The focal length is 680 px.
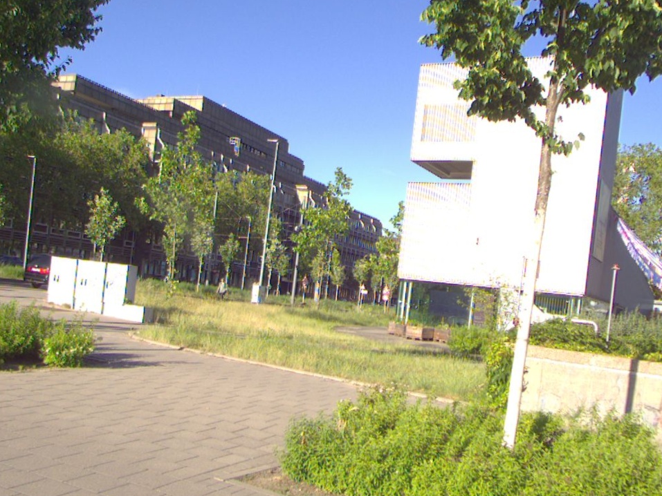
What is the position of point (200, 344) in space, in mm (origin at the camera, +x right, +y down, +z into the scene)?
(-2322, 1677, 12136)

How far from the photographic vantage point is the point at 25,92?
9066 mm

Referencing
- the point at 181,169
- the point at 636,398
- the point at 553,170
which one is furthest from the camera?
the point at 181,169

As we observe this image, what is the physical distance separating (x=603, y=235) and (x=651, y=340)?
2045cm

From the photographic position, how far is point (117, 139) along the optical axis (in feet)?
260

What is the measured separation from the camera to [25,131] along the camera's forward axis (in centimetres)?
924

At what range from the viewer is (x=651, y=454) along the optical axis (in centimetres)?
429

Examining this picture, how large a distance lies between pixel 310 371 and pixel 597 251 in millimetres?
25562

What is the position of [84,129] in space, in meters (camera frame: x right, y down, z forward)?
(-25.33, -11.57, 71.58)

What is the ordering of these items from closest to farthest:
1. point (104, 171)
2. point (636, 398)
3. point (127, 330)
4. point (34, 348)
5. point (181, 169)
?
point (636, 398)
point (34, 348)
point (127, 330)
point (181, 169)
point (104, 171)

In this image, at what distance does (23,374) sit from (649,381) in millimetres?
7398

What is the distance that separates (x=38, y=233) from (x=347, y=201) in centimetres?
5400

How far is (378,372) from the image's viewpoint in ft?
35.6

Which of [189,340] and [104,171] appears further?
[104,171]

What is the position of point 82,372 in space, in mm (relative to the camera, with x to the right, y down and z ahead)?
(-3091, 1496, 8408)

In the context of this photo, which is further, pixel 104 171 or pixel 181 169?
pixel 104 171

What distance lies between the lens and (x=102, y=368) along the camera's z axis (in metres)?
8.86

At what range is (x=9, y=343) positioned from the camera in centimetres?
841

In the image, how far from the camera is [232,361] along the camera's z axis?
11049mm

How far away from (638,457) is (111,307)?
55.4 ft

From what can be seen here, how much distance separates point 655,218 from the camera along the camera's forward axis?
69.3 metres

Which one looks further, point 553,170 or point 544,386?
point 544,386

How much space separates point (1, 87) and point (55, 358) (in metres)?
3.51
